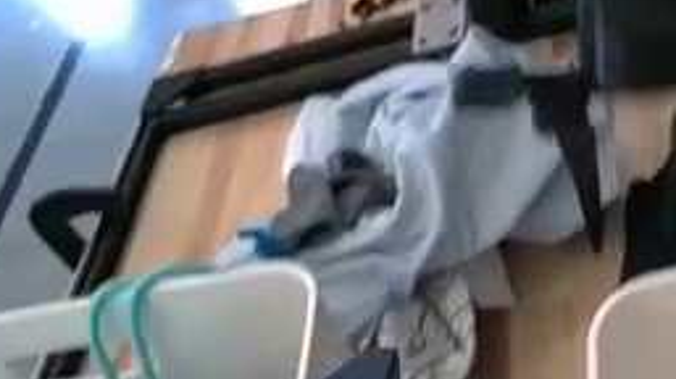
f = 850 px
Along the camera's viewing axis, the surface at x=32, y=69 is 3.1m out.
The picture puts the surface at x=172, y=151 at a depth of 0.9m.
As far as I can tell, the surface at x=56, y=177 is 2.5m from the camera.
